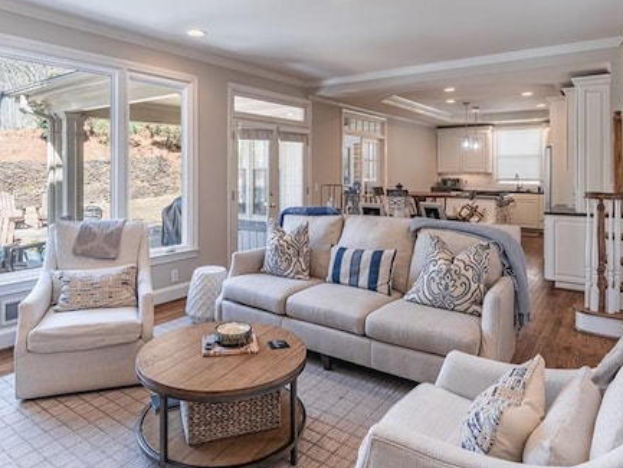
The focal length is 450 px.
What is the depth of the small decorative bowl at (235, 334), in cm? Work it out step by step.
Edge pixels: (213, 334), (252, 334)
Real size ≈ 19.5 cm
Size in the image = 252 − 213 = 39 px
Distance from the camera = focal length × real size ÷ size in the image = 450 × 19.5 ÷ 39 = 225.0 cm
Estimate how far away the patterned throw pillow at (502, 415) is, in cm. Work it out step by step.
Edge pixels: (537, 354), (486, 455)
Real size ≈ 31.2 cm
Size in the image = √((537 − 486)² + (455 − 354)²) = 113 px
Distance from the camera = focal length × real size ÷ size in the image = 450 × 31.2 ÷ 113 = 124.2 cm
